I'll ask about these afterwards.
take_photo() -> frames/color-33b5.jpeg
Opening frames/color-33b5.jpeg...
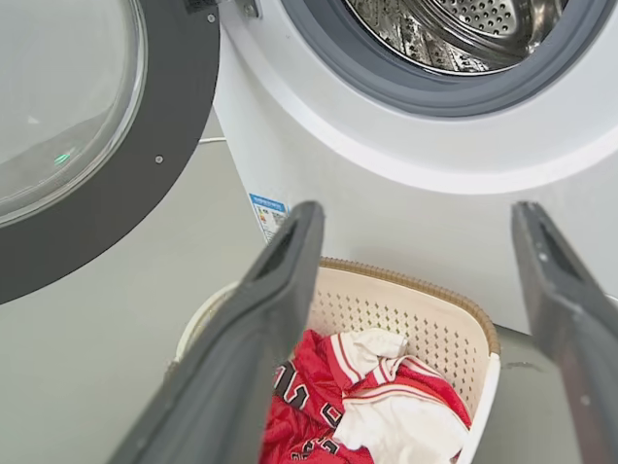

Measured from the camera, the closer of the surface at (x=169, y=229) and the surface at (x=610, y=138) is the surface at (x=610, y=138).
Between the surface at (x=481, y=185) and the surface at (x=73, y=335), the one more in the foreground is the surface at (x=481, y=185).
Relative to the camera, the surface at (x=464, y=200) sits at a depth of 48.6 cm.
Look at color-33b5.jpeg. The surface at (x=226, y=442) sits 7.1 cm from the camera.
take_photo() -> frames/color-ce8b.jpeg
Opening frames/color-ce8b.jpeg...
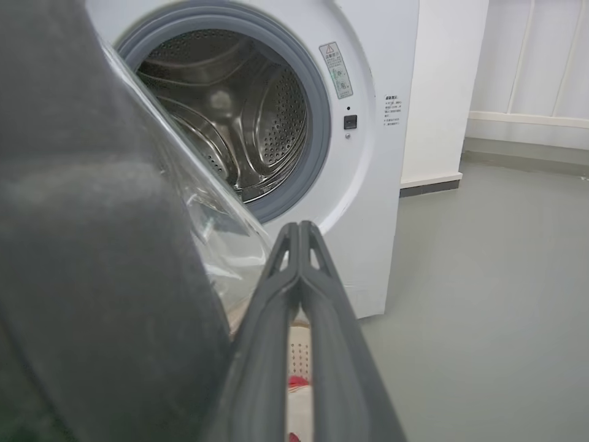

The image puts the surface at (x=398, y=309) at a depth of 76.2 cm.
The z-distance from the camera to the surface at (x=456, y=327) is 69.8 cm.
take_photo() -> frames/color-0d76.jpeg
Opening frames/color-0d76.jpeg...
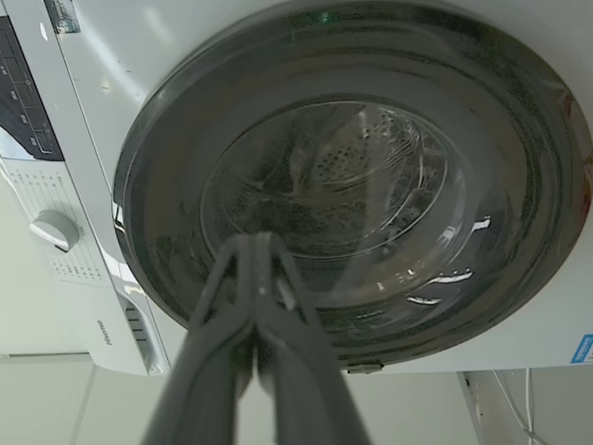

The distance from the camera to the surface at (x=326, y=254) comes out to 64.3 cm.
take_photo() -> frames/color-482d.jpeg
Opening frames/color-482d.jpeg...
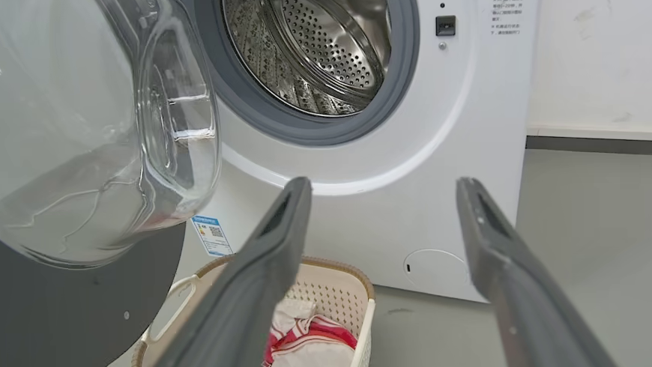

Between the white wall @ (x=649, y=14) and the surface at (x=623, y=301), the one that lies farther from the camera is the white wall @ (x=649, y=14).
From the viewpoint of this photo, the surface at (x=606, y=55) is 79.7 cm away.
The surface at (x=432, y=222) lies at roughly 54.5 cm from the camera.
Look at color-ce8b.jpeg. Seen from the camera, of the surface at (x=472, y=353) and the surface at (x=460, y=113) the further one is the surface at (x=460, y=113).
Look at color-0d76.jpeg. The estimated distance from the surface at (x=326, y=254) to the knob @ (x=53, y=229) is 33.3 cm.
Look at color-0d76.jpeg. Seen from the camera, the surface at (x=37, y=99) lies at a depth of 45.4 cm.
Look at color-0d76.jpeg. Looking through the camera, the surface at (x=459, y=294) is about 61.2 cm away.
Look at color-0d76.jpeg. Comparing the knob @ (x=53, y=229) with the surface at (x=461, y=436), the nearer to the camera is the knob @ (x=53, y=229).
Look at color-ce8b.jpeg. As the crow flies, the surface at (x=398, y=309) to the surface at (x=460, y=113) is 85.8 cm.
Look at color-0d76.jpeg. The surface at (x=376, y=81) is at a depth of 43.6 cm.
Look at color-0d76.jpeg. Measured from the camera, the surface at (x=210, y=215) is 55.3 cm away.
